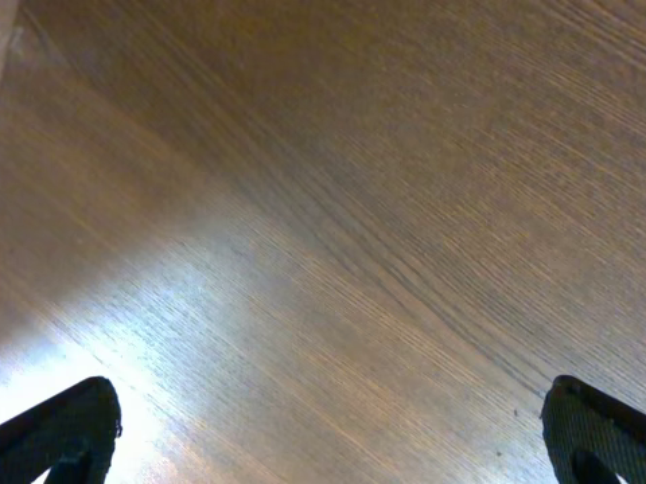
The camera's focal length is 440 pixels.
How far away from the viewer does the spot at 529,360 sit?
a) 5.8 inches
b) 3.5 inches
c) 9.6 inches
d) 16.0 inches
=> c) 9.6 inches
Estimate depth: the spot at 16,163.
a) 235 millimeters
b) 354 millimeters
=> b) 354 millimeters
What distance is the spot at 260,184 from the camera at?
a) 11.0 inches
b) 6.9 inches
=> a) 11.0 inches
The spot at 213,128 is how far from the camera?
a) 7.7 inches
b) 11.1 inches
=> b) 11.1 inches
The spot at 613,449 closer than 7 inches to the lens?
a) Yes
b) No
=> a) Yes
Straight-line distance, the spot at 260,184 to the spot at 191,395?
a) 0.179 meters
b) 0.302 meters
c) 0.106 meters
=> a) 0.179 meters
